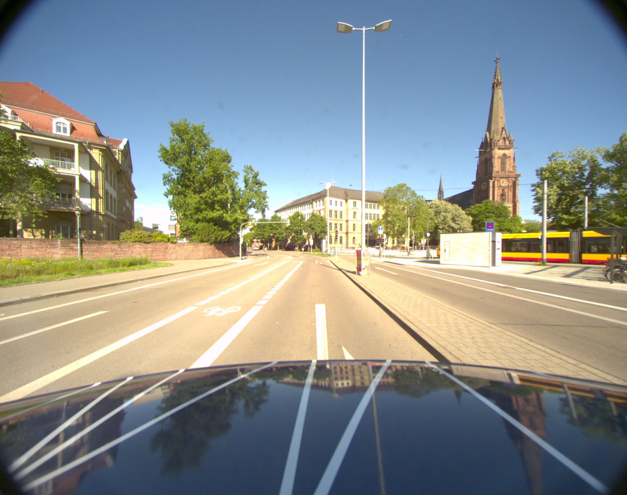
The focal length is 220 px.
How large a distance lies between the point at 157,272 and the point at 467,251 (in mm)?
23972

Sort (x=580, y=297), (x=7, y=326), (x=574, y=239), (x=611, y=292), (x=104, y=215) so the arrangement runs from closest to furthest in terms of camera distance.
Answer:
(x=7, y=326) → (x=580, y=297) → (x=611, y=292) → (x=574, y=239) → (x=104, y=215)

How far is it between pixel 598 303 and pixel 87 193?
45.8 meters

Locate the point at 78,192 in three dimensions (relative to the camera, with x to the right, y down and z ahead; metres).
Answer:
(-28.63, -6.99, 26.66)

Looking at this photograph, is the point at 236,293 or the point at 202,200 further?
the point at 202,200

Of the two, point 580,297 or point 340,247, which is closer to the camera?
point 580,297

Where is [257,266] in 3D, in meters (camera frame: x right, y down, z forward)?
(-5.42, 1.56, 20.80)

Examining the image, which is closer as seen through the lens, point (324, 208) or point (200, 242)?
point (200, 242)

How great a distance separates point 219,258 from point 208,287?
2502 centimetres

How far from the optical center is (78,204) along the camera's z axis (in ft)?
87.6

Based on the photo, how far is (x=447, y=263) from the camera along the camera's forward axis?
1961 centimetres

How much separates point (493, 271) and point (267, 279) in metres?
15.2

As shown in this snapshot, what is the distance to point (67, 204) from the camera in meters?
27.5

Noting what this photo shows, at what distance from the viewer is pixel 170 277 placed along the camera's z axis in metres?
14.1

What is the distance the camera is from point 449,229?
62993mm

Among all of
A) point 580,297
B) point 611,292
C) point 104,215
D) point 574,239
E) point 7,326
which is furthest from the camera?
point 104,215

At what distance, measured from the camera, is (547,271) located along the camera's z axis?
1544cm

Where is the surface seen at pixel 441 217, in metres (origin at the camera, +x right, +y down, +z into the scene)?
(36.25, -9.20, 62.84)

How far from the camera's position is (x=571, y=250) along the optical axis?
69.7 ft

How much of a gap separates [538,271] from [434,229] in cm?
5716

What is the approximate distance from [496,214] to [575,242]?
67.2 meters

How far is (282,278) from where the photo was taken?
40.2 feet

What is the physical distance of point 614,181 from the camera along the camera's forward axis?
3437 cm
